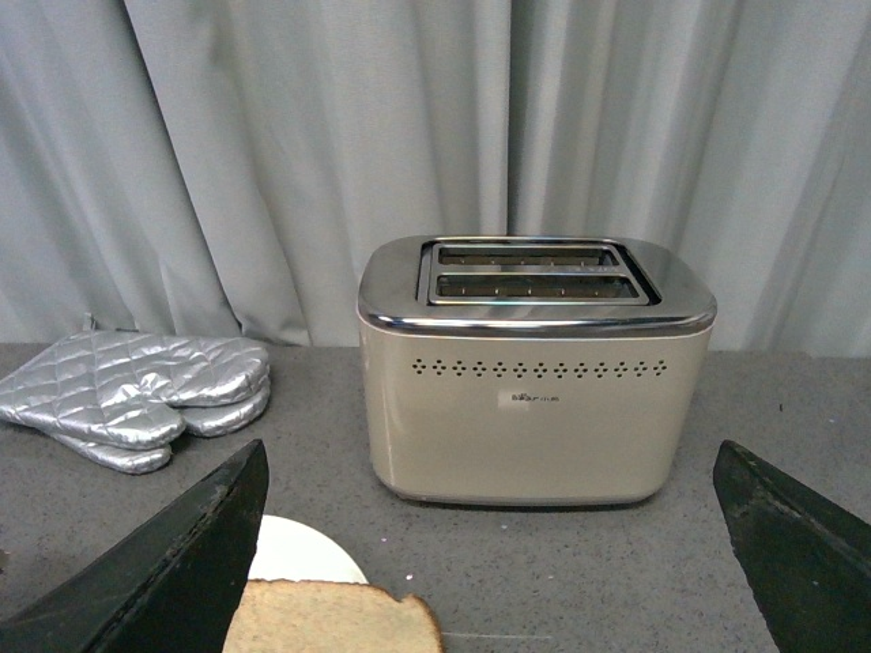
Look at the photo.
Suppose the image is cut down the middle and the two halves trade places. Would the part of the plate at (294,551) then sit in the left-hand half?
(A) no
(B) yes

A

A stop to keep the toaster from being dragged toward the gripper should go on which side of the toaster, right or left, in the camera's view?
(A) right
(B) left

B

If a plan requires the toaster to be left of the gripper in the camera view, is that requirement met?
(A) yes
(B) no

B

